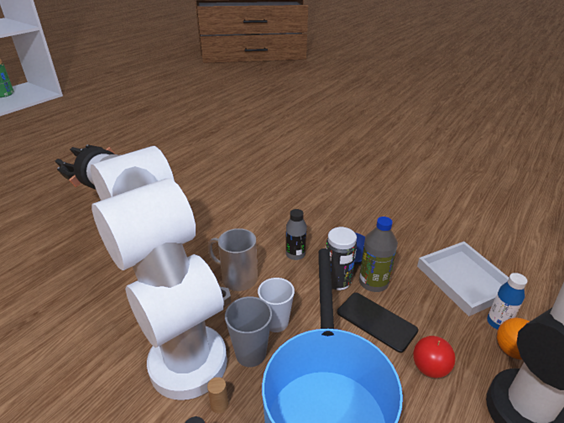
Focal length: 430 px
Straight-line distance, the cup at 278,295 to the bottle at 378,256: 21.5cm.
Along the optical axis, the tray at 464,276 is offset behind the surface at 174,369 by 23.0cm.
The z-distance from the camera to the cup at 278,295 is 83.8cm.
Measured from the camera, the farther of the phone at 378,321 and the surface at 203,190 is the surface at 203,190.
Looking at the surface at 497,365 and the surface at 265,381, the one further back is the surface at 497,365.
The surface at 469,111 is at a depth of 170.6cm.
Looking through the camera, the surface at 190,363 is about 70.9cm away.
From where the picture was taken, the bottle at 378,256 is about 85.3cm away.
